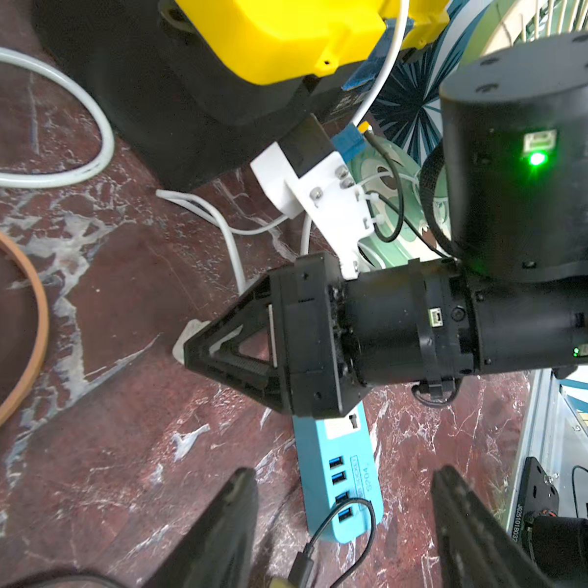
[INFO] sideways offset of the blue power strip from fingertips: 0.7 cm left
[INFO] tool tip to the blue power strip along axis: 10.7 cm
